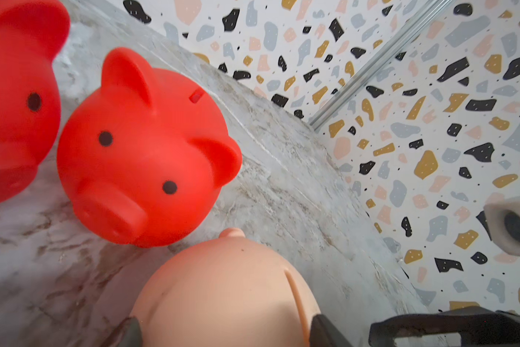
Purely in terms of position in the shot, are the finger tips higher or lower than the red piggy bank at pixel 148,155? Lower.
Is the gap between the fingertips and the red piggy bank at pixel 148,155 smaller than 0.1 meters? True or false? True.
